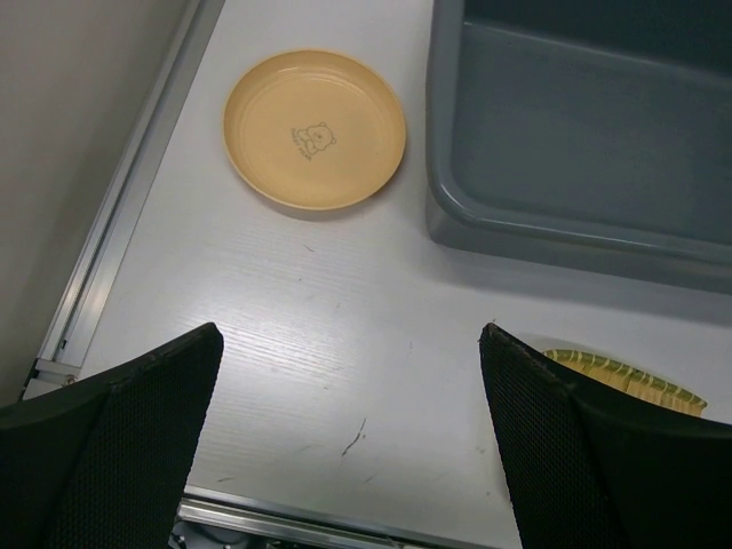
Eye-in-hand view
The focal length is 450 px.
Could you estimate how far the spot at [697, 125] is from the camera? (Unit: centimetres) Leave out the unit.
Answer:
56.9
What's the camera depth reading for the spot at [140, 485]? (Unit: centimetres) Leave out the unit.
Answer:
9.5
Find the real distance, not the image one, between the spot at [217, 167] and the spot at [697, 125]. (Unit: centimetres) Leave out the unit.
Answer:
59.5
